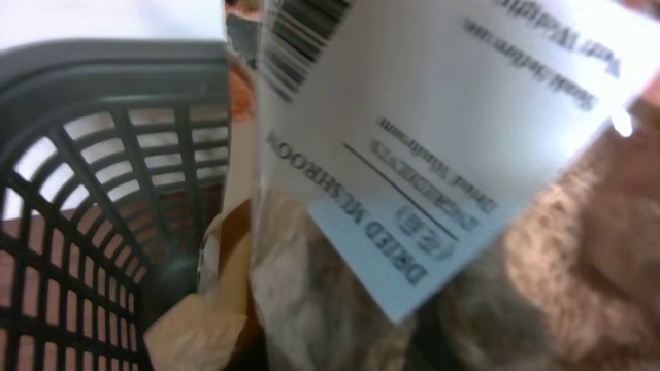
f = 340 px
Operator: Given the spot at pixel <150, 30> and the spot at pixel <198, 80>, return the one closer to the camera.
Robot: The closer one is the spot at pixel <198, 80>.
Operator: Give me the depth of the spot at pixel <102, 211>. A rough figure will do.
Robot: About 247 millimeters from the camera.
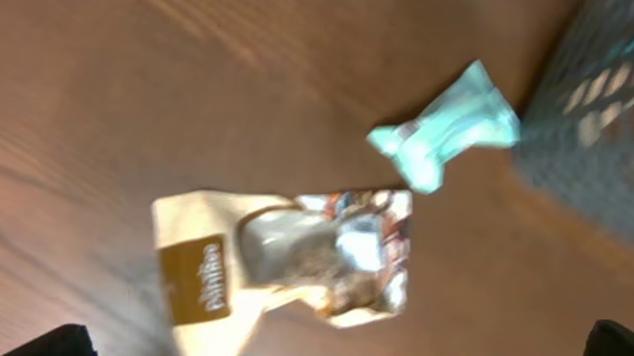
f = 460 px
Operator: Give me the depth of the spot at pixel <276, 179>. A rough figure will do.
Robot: About 423 millimeters from the camera.
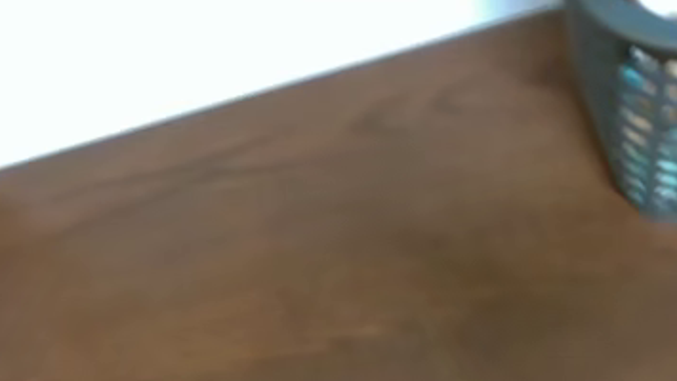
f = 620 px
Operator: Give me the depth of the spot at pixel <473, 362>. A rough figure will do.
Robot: About 521 millimeters from the camera.
